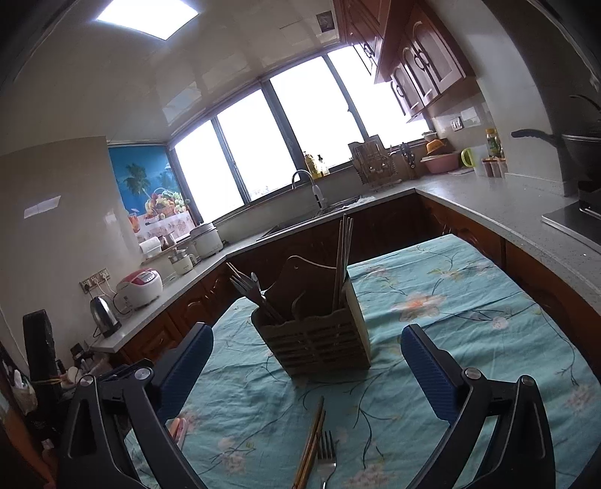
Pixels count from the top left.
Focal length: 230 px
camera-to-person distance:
no person visible
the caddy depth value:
291 millimeters
